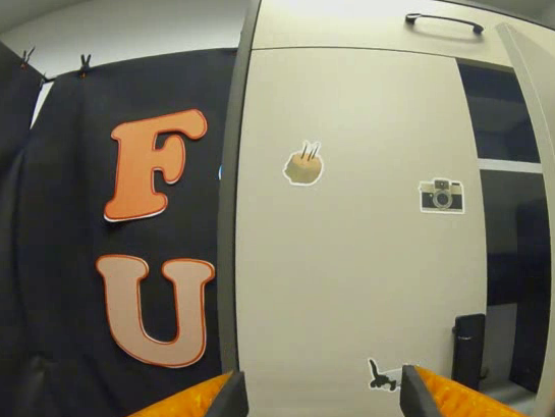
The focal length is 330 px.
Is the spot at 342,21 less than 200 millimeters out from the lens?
No
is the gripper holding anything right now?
No, it's empty.
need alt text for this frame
Wrist camera view of a pale cabinet-like panel with stickers, next to a black curtain with large orange letters on it.
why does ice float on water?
Water expands as it freezes, so ice is less dense than liquid water.
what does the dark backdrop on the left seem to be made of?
It looks like black fabric, hung up like a curtain.
